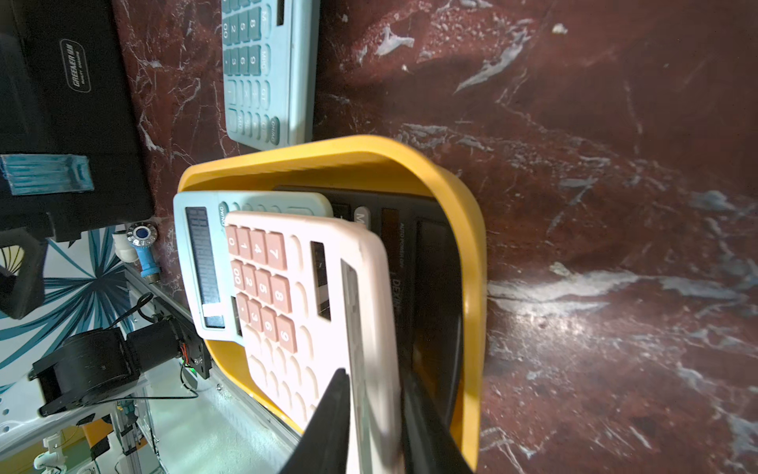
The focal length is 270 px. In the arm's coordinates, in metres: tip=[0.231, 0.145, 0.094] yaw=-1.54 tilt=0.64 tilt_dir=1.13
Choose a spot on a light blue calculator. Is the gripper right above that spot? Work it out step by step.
Light blue calculator: at (201, 208)
Where the gripper would land: (374, 385)
Error right in the picture ≈ -0.176 m
Error up in the picture ≈ 0.046 m
Picture right, in the arm's axes = (cos(yaw), sin(yaw)) = (cos(-1.54), sin(-1.54)) = (0.031, -1.000)
Picture up, in the arm's axes = (-sin(yaw), cos(yaw)) = (1.000, 0.031)
Move = error right * picture right + error up * picture up = -0.176 * (0.031, -1.000) + 0.046 * (1.000, 0.031) = (0.041, 0.177) m
New position = tip + move = (0.231, 0.145) + (0.041, 0.177) = (0.272, 0.322) m
Distance to move = sqrt(0.041^2 + 0.177^2) = 0.182 m
Lined up (within 0.02 m)? 0.182 >= 0.02, so no
